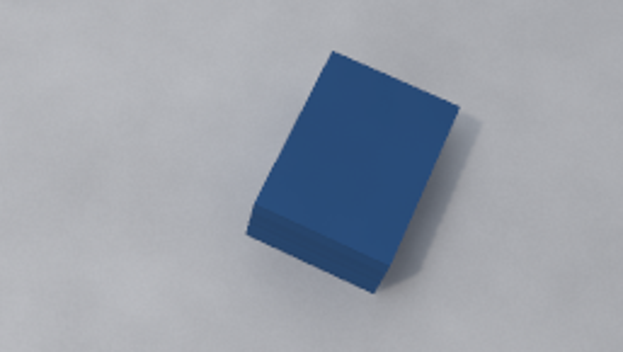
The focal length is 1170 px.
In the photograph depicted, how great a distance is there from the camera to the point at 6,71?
30.4 cm

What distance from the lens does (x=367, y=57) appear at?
32.4 cm

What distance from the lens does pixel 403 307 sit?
293mm

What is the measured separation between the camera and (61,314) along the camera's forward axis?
0.277m

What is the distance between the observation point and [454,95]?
323mm

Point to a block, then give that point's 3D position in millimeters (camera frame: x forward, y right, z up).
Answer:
[352, 171], at (287, 10, 1)

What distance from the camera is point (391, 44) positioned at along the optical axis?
0.327 m
